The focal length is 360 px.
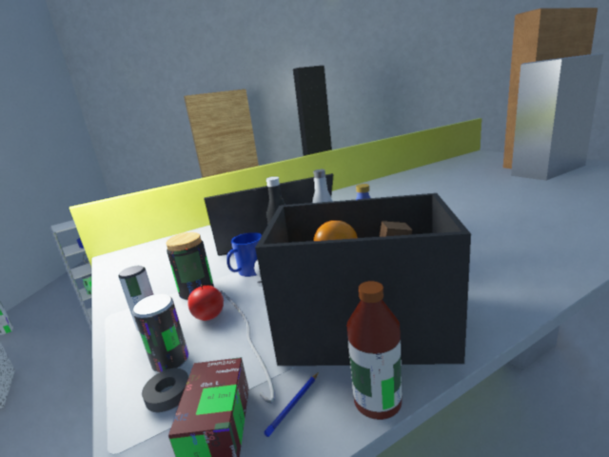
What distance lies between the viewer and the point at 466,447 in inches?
54.46

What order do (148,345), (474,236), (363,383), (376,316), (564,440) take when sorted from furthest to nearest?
(564,440) → (474,236) → (148,345) → (363,383) → (376,316)

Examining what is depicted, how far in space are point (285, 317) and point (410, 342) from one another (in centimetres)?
19.7

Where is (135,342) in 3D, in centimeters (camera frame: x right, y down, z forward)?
(-33.7, 22.7, 70.9)

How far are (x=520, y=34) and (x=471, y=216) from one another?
841 mm

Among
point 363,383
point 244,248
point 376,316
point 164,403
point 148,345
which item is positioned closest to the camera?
point 376,316

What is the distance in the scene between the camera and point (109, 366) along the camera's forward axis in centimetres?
65.1

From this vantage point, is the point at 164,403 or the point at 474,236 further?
the point at 474,236

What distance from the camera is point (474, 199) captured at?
1.260 metres

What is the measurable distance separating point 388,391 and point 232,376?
0.214 meters

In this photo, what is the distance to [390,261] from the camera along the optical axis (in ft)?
1.653

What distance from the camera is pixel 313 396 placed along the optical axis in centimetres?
53.1

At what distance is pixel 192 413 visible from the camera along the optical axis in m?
0.447

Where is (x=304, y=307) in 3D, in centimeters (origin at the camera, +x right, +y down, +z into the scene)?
(-0.1, 12.3, 54.9)

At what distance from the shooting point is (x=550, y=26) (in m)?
1.368

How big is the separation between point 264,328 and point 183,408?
0.843ft

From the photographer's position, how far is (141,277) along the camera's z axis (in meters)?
0.701

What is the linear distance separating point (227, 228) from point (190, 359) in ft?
1.391

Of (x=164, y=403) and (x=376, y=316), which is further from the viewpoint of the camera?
(x=164, y=403)

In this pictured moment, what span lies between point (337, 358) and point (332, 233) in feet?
0.666

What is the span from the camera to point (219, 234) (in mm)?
999

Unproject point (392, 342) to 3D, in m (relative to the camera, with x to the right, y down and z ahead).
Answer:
(0.109, 0.141, 0.442)

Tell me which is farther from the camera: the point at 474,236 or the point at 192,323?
the point at 474,236
